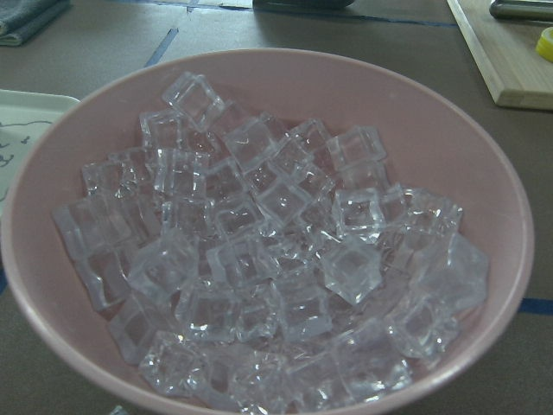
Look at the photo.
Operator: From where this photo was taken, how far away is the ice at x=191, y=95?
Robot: 8.9 inches
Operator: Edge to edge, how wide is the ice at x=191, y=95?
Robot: 1.2 inches
